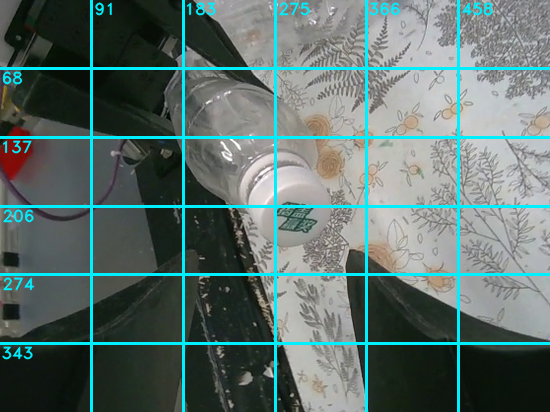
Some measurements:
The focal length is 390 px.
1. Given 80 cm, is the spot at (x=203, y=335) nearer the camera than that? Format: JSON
{"answer": true}
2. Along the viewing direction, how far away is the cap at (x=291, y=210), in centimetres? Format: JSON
{"answer_cm": 14.2}
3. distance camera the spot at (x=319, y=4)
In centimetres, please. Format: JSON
{"answer_cm": 41.7}
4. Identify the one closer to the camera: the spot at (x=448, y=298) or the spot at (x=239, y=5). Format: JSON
{"answer": "spot at (x=448, y=298)"}
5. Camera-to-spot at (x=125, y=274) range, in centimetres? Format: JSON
{"answer_cm": 52.7}
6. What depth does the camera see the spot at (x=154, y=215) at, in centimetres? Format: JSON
{"answer_cm": 51.8}
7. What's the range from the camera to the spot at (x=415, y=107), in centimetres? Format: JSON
{"answer_cm": 33.1}
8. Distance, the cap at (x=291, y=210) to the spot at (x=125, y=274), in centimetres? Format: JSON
{"answer_cm": 44.8}
